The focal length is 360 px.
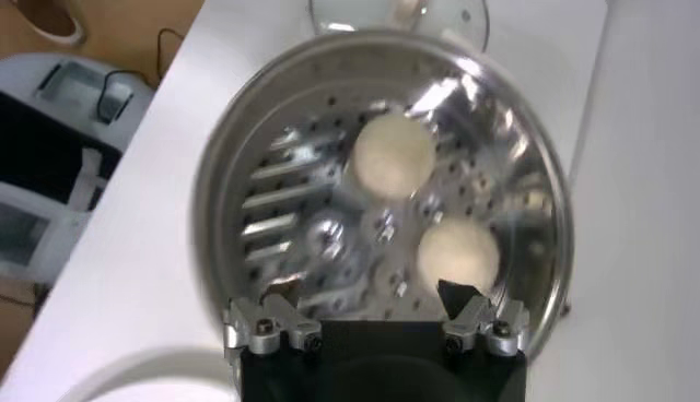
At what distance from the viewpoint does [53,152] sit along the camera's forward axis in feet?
2.593

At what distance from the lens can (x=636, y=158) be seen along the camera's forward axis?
22.56 inches

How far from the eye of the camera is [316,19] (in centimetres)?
51.4

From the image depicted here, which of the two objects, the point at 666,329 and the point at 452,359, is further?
the point at 666,329

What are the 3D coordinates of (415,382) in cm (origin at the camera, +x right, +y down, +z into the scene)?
(2.2, 6.4, 12.6)

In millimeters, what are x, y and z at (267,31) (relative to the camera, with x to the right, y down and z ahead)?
(-122, -241, 502)

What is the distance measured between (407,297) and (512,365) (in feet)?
0.641

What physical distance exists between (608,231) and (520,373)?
1.715 feet

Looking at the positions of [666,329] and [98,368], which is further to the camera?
[666,329]

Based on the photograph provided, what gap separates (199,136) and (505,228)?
38.4 centimetres

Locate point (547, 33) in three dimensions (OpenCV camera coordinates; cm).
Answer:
(32.5, -28.4, 59.6)

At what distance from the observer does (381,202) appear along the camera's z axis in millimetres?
342

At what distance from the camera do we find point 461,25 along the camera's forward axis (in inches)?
22.07

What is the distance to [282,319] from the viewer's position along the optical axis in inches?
6.17

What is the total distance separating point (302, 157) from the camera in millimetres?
336

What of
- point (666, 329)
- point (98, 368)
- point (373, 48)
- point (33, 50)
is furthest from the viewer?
point (33, 50)

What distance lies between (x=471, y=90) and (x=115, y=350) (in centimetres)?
47.4

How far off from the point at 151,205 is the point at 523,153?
1.378 feet

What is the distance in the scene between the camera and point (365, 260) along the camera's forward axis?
1.089 feet

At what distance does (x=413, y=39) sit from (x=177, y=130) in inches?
12.74

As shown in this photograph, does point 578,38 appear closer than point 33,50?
Yes

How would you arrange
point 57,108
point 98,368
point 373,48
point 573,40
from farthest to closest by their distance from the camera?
point 57,108 > point 573,40 > point 98,368 > point 373,48

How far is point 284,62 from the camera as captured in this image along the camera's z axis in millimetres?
269
